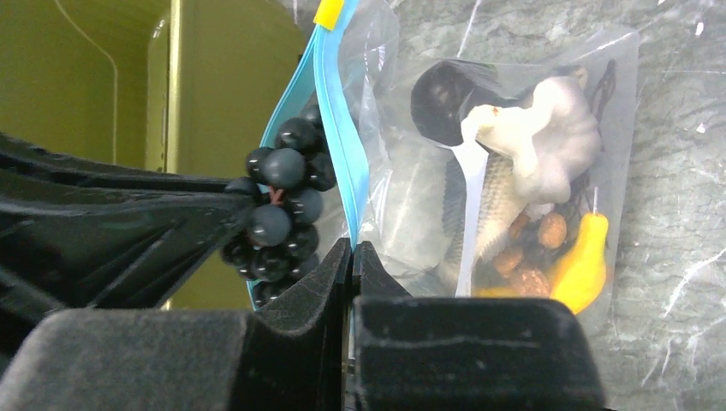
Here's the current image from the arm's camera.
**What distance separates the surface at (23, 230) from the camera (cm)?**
around 12.0cm

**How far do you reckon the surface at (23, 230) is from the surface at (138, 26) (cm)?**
around 43.3cm

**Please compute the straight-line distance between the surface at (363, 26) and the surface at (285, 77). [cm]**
around 19.0cm

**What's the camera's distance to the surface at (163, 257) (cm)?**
around 16.0cm

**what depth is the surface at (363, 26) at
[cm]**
around 18.6cm

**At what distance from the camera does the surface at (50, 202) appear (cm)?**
around 11.8cm

